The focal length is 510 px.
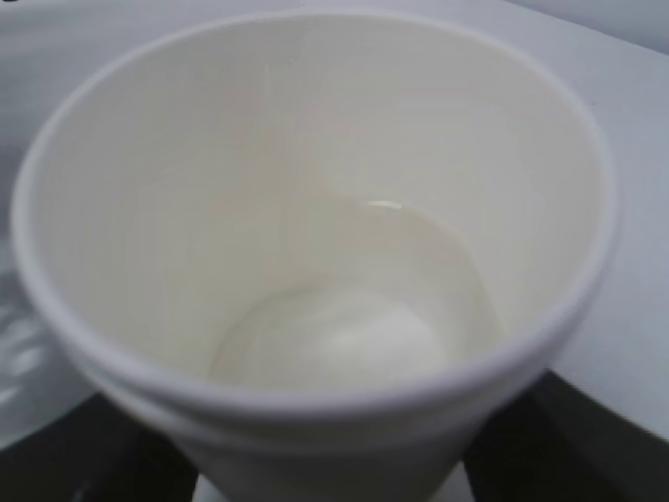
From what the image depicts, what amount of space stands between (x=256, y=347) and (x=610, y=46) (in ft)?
1.13

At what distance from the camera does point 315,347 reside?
14.4 cm

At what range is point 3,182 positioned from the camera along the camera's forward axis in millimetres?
232

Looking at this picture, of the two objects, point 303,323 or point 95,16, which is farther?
point 95,16

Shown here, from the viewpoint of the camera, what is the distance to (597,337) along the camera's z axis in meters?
0.17

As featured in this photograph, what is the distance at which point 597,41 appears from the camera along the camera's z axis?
0.37 meters

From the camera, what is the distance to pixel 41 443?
6.9 centimetres

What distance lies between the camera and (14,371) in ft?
0.50

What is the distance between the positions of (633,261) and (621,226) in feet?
0.06

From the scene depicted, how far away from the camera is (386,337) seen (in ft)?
0.48

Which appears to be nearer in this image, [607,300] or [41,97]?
[607,300]

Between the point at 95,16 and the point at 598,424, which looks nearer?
the point at 598,424

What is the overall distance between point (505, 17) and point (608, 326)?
313mm

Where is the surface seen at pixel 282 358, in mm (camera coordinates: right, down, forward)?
(-15, 35, 142)

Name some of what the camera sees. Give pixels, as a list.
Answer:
- cup [314,209]

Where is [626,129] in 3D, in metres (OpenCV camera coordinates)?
(0.153, -0.054, 0.273)

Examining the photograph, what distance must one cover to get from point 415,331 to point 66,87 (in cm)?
27.0

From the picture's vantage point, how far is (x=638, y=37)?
13.93 inches
